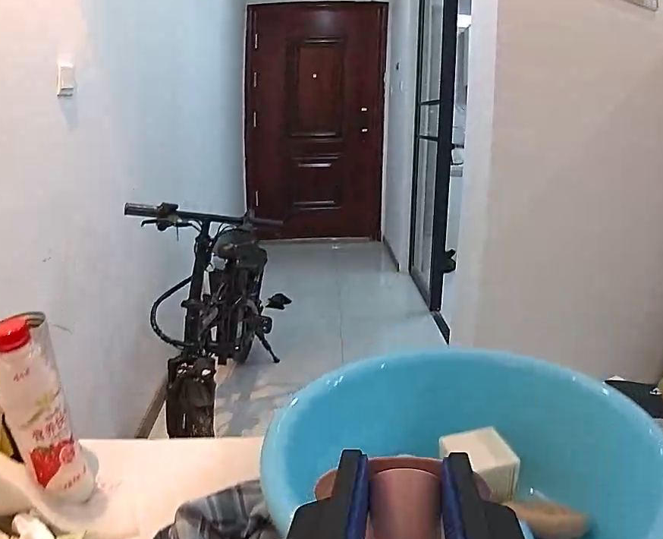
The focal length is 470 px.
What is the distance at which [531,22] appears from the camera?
1.246 metres

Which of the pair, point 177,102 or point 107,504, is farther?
point 177,102

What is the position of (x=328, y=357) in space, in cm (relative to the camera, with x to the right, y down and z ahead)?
(-1.8, 40.8, 215.9)

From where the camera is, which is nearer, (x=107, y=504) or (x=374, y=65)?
(x=107, y=504)

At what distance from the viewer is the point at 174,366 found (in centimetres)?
129.0

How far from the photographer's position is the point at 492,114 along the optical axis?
1350 mm

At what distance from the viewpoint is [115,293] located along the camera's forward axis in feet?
4.822

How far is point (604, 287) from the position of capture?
4.973ft

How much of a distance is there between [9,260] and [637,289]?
79.34 inches

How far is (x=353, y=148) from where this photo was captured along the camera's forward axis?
12.746 ft

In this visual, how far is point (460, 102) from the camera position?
2.354 metres

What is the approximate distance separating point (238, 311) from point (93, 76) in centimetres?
103.9

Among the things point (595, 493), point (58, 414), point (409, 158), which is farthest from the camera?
point (409, 158)

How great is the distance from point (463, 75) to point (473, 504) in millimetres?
2550

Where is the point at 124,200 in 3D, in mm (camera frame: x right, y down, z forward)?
(-743, -268, 1550)

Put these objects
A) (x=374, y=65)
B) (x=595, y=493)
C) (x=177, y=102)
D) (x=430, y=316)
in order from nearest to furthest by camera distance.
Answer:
(x=595, y=493)
(x=177, y=102)
(x=430, y=316)
(x=374, y=65)

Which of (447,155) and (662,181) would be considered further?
(447,155)

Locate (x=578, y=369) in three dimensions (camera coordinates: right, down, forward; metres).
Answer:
(0.969, 0.374, 1.620)

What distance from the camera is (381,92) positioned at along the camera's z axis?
3.738 meters

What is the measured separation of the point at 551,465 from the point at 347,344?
194.5 centimetres

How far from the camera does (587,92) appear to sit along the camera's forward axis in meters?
1.307

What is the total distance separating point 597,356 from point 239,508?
169.3 cm

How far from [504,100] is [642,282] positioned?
2.911ft
